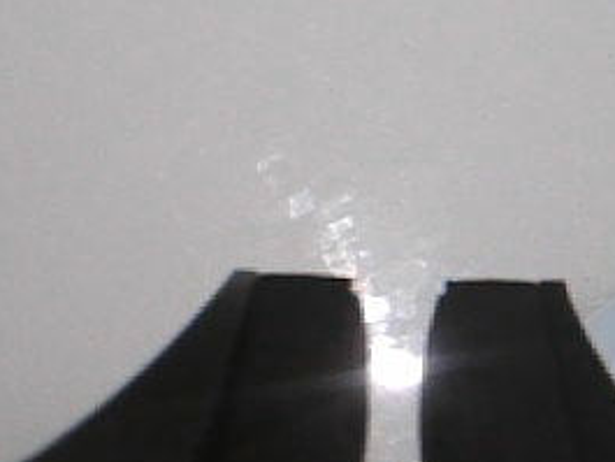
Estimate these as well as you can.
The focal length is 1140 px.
whether the spot at [574, 370] is farther from the viewer than the spot at [247, 87]
no

Is the spot at [474, 370] further back in the scene than the spot at [349, 258]?
no

How far off is the spot at [574, 370] from the spot at [474, 370]?
approx. 9mm

which is nearer, the spot at [497, 284] or the spot at [131, 224]
the spot at [497, 284]

How far does the spot at [210, 217] lie from the point of view of this shot?
approx. 431mm

Estimate the distance that separates the spot at [131, 224] and the spot at [210, 217].
approx. 30mm

